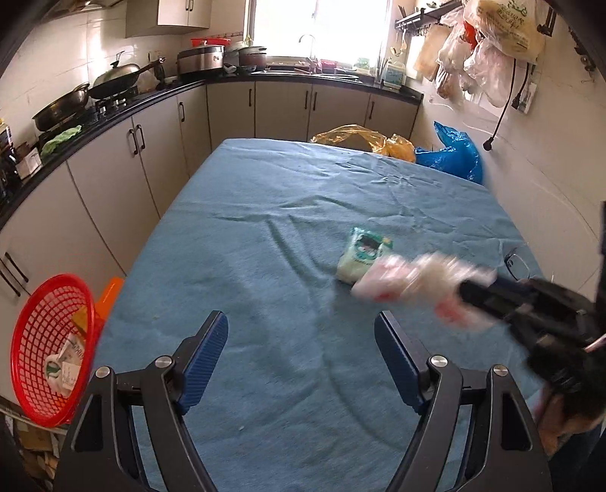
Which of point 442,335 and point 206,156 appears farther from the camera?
point 206,156

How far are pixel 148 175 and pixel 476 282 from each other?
126.3cm

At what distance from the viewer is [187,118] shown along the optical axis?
3.694 ft

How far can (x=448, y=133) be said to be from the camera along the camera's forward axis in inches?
29.64

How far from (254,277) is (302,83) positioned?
4.758 ft

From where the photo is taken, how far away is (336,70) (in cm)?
143.1

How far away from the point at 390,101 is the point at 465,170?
33.49 inches

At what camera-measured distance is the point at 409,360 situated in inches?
2.83

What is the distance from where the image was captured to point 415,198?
37.4 centimetres

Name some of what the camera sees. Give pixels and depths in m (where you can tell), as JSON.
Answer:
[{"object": "blue bag", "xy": [453, 155], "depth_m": 0.671}, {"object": "red mesh basket", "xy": [49, 352]}, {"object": "yellow bag", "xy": [364, 140], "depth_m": 0.908}, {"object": "kitchen counter", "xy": [150, 100], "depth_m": 0.755}]

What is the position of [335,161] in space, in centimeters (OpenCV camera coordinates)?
(6.6, -17.7, 43.0)

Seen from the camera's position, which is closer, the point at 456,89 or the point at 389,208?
the point at 389,208

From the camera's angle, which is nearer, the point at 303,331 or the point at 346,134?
the point at 303,331

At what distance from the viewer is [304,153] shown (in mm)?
441

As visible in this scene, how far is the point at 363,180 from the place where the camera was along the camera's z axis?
391 millimetres

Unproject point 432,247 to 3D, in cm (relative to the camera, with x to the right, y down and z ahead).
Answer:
(18.5, -0.5, 29.2)

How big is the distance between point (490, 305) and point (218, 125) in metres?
1.774

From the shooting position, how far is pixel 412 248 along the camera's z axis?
286 mm
